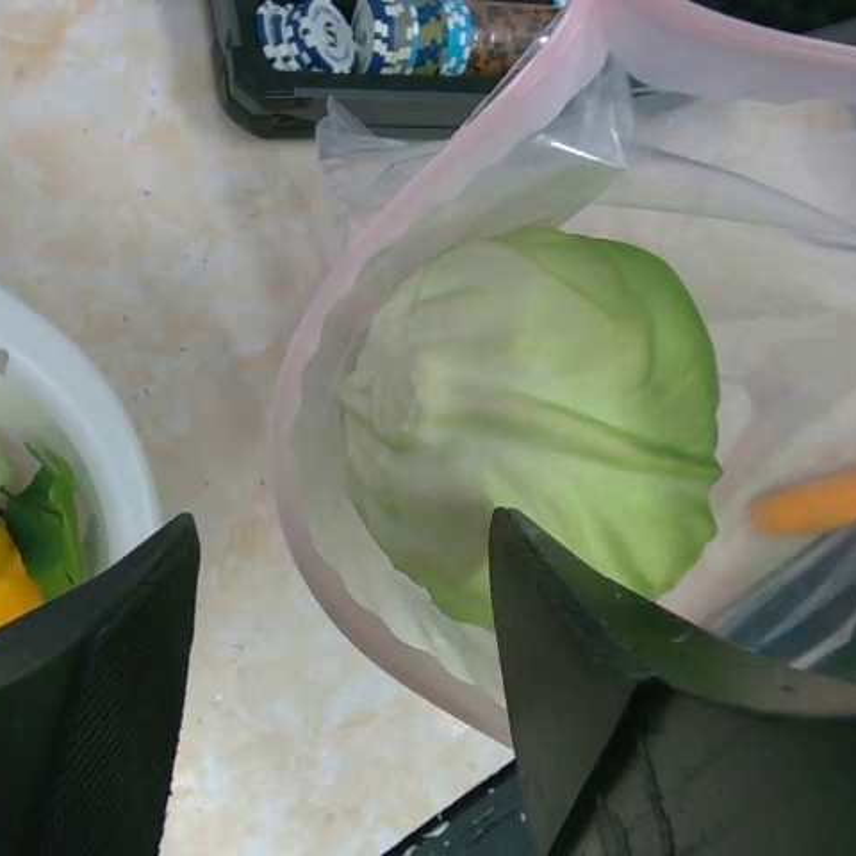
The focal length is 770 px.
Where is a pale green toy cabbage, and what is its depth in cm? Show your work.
Location: (528, 393)
Edge pixels: (346, 458), (718, 389)
Size in the image = sqrt((718 - 346)^2 + (458 - 389)^2) = 378 px
Actual size ≈ 8.0 cm
Depth = focal length * actual size / size in the image = 770 * 8.0 / 378 = 16.3 cm
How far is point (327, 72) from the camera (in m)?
0.384
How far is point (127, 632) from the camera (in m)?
0.095
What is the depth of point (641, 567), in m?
0.161
